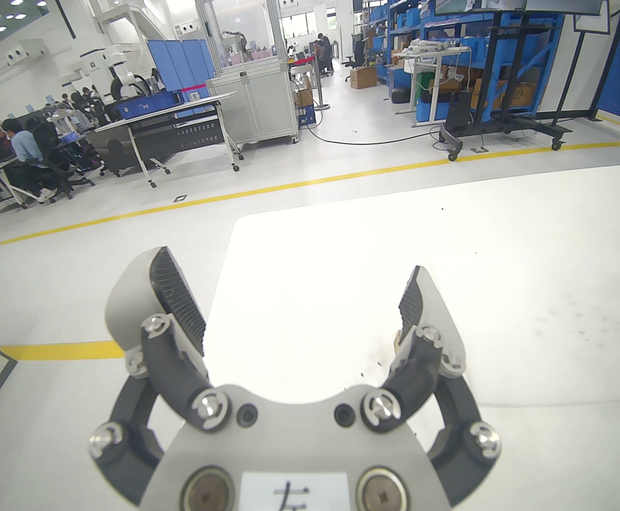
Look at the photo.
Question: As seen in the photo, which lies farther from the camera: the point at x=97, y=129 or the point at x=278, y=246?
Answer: the point at x=97, y=129

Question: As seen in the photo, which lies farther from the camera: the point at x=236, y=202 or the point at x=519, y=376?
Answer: the point at x=236, y=202

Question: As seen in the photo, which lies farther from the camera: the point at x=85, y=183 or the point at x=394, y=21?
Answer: the point at x=394, y=21

